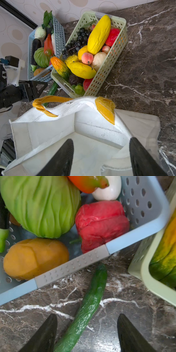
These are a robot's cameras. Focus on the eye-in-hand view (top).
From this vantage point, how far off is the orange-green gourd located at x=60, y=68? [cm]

Around 39.1 cm

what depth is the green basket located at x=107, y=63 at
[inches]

Around 13.1 in

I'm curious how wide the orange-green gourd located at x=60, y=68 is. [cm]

Around 4.3 cm

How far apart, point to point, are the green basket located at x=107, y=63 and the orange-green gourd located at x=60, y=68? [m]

Around 0.193 m

